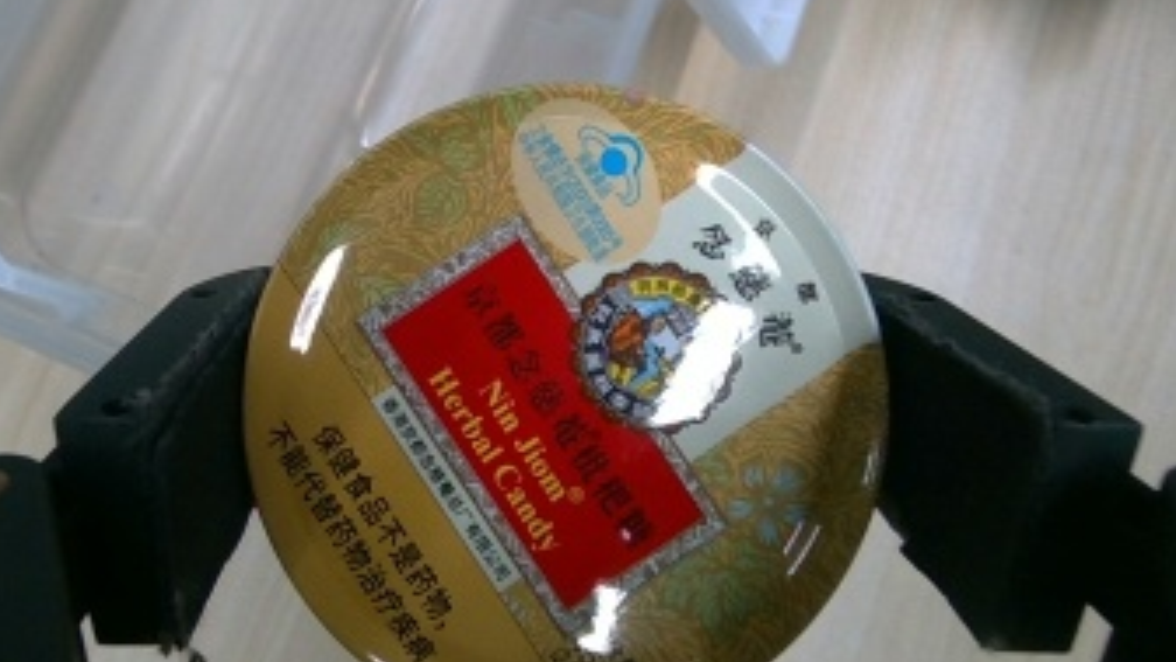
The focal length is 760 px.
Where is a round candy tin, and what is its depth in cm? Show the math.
Location: (568, 362)
Edges: (250, 383), (883, 383)
Span in the image = 883 - 250 = 633 px
Physical span ≈ 6.7 cm
Distance = focal length · physical span / span in the image = 760 · 6.7 / 633 = 8.0 cm
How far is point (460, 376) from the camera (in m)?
0.077
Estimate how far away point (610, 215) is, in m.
0.078
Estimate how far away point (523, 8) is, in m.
0.261
